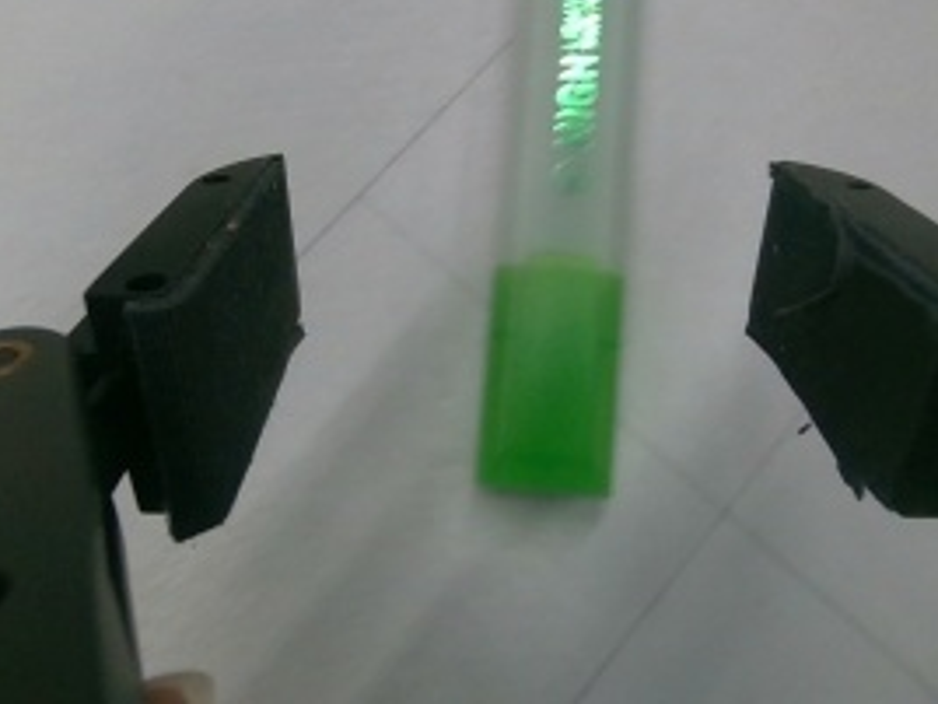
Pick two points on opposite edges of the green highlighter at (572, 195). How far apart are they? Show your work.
Physical size ≈ 2.5 cm
Endpoints: (501, 190), (627, 200)
Apparent size = √((627 - 501)² + (200 - 190)²) = 126 px
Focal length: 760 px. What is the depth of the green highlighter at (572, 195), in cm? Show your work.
Depth = focal length · physical size / apparent size = 760 · 2.5 / 126 = 15.1 cm
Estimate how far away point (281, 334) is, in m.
0.10
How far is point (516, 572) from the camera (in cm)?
13.4
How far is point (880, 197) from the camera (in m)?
0.09
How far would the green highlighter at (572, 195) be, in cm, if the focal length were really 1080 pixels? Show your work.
Depth = focal length · physical size / apparent size = 1080 · 2.5 / 126 = 21.4 cm
